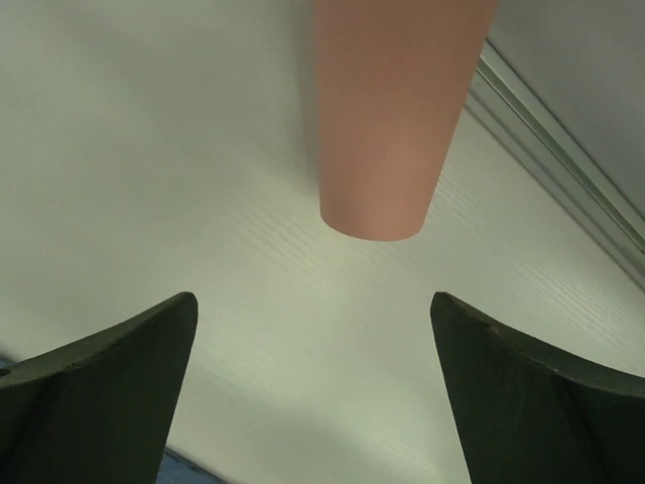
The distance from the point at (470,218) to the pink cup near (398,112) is 13 cm.
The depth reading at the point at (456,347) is 12 cm.
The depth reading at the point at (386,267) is 28 cm.
